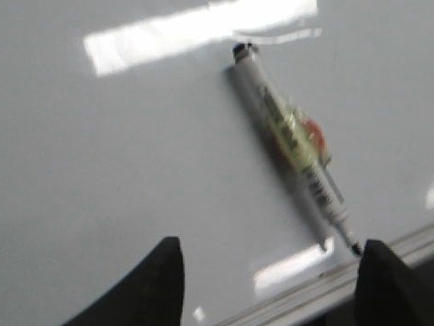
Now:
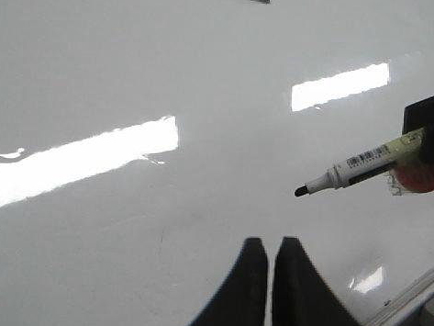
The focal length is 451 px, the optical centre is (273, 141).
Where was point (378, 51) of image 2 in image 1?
out of view
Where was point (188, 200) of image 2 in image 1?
[362, 16]
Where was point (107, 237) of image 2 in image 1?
[280, 46]
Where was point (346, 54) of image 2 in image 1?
out of view
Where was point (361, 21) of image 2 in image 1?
out of view
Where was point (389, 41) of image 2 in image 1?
out of view
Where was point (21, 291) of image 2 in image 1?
[202, 88]
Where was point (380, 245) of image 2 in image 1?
out of view
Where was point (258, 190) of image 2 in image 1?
out of view
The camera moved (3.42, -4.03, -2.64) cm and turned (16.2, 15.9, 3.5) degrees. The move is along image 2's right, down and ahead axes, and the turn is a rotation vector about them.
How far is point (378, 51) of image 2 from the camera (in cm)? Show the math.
Match in image 1: out of view, so can't triangulate
Depth by eye ~ 59.8 cm
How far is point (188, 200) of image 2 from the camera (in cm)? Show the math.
Match in image 1: (362, 16)
Lens distortion: small
Without the rotation = (362, 16) rotated by (-16.2, -15.9, -3.5) degrees = (230, 147)
Parallax in y = 147 - 200 = -53 px
Pixels from centre = 147 - 141 = 6 px
Depth = (focal length * move down - pixels from centre * move ahead) / parallax = (451 * (-4.03) - 6 * (-2.64)) / (-53) = (-1817.53 - (-15.84)) / (-53) = -1801.69 / (-53) = 34.0 cm
